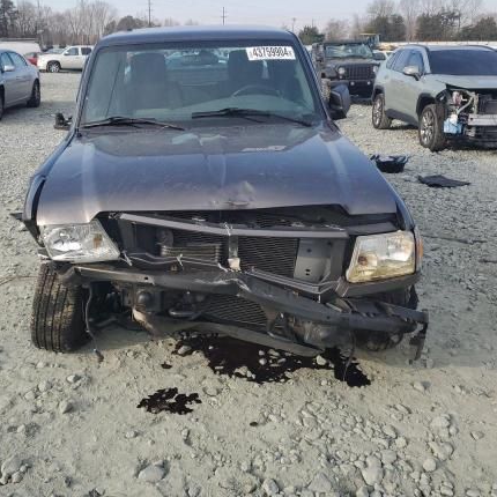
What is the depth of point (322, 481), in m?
2.37
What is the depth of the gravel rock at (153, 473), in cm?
241.2
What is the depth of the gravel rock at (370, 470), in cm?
244.0
